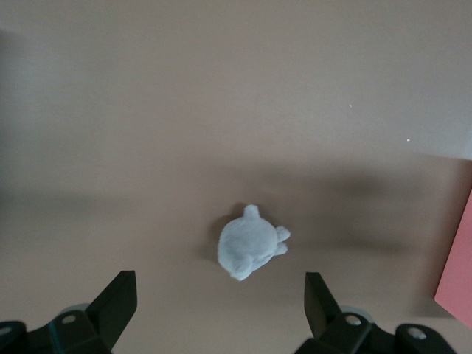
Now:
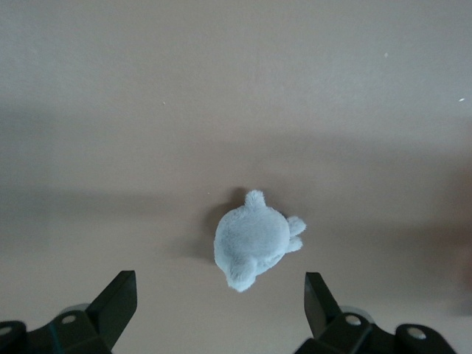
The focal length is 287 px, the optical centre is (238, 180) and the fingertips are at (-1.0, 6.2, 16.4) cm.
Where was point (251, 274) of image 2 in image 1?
[248, 267]
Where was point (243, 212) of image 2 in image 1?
[242, 221]
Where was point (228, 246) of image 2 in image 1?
[231, 247]
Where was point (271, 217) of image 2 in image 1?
[264, 225]
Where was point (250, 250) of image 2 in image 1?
[248, 249]
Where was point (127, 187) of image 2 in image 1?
[152, 199]
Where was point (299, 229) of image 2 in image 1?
[285, 236]
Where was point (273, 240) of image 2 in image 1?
[265, 242]
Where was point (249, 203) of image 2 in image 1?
[247, 214]
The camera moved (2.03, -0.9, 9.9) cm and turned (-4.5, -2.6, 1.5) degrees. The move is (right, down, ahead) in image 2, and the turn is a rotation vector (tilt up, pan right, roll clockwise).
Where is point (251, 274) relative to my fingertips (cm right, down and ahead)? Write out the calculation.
In image 1: (248, 267)
Lens distortion: small
Without the rotation = (248, 267) rotated by (4.5, 2.6, -1.5) degrees = (263, 243)
Disparity in y = 243 - 274 = -31 px
Pixels from centre = 243 - 180 = 63 px
Depth = (focal length * move down - pixels from centre * move ahead) / disparity = (287 * (-0.9) - 63 * 9.9) / (-31) = (-258.3 - 623.7) / (-31) = -882 / (-31) = 28.5 cm
Right of the camera = (x - centre x) * depth / focal length = (251 - 238) * 28.5 / 287 = 1.3 cm
Down from the camera = (y - centre y) * depth / focal length = (274 - 180) * 28.5 / 287 = 9.3 cm
From the fingertips = (right, down, depth) - fingertips = (1.3, 9.3, 28.5) - (-1.0, 6.2, 16.4) = (2.3, 3.1, 12.1) cm
Between the fingers? no
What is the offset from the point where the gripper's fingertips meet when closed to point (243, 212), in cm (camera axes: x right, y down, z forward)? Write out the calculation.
In image 1: (242, 221)
Lens distortion: small
Without the rotation = (242, 221) rotated by (4.5, 2.6, -1.5) degrees = (256, 198)
Disparity in y = 198 - 212 = -14 px
Pixels from centre = 198 - 180 = 18 px
Depth = (focal length * move down - pixels from centre * move ahead) / disparity = (287 * (-0.9) - 18 * 9.9) / (-14) = (-258.3 - 178.2) / (-14) = -436.5 / (-14) = 31.2 cm
Right of the camera = (x - centre x) * depth / focal length = (243 - 238) * 31.2 / 287 = 0.5 cm
Down from the camera = (y - centre y) * depth / focal length = (212 - 180) * 31.2 / 287 = 3.5 cm
From the fingertips = (right, down, depth) - fingertips = (0.5, 3.5, 31.2) - (-1.0, 6.2, 16.4) = (1.5, -2.7, 14.8) cm
Between the fingers? no
